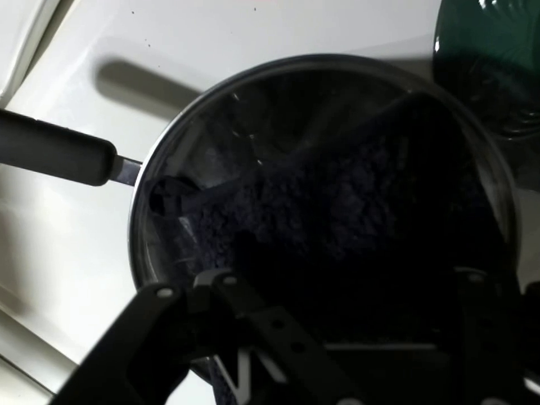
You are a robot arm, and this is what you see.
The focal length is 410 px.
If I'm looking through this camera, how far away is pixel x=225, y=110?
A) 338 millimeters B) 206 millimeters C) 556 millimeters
B
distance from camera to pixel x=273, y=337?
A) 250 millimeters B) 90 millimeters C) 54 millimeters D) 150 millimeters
B
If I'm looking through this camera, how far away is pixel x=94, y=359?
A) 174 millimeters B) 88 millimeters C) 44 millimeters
B
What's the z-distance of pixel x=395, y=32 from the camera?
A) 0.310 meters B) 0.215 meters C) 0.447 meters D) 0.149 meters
A
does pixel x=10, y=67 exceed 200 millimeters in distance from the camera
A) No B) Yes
B
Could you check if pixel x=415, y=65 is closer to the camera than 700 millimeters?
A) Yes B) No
A
